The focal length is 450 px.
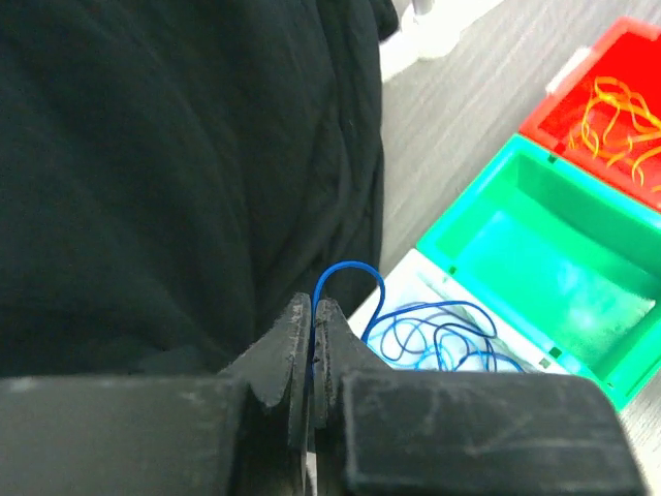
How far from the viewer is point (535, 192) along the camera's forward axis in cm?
39.2

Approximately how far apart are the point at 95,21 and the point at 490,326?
0.292 m

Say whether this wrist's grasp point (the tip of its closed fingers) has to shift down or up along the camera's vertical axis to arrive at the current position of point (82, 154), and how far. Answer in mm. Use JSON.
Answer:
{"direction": "up", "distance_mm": 48}

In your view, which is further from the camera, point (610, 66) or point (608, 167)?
point (610, 66)

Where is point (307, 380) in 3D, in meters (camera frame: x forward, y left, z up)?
(0.090, 0.005, -0.027)

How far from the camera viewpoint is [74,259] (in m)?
0.132

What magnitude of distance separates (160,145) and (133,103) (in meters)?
0.023

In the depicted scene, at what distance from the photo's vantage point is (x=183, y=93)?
0.676 feet

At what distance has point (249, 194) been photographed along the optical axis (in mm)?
315

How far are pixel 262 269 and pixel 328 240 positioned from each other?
69 millimetres

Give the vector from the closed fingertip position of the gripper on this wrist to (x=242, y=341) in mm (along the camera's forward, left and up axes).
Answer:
(169, 57, -48)

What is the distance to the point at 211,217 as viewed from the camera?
0.764ft

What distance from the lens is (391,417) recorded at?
3.3cm

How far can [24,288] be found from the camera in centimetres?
11.6

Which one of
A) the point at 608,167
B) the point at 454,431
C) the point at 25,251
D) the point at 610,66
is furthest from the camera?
the point at 610,66

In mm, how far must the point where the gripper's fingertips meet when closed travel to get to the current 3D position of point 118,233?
73

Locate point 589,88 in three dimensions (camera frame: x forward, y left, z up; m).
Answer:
(0.374, -0.214, 0.132)

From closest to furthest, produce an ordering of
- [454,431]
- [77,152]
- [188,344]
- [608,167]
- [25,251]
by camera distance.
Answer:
[454,431] → [25,251] → [77,152] → [188,344] → [608,167]

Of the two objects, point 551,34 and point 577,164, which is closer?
point 577,164

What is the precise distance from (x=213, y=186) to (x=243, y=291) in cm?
8.8

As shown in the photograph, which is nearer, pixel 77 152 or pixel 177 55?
pixel 77 152

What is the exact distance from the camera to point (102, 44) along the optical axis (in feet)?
0.481

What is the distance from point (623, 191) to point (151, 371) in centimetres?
32.6

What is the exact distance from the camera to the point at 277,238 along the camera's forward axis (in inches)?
15.24

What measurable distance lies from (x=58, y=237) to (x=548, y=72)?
0.460 meters

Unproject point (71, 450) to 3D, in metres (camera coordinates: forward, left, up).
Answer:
(0.030, 0.018, -0.014)

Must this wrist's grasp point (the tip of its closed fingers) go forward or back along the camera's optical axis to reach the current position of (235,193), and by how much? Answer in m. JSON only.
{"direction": "forward", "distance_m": 0.132}
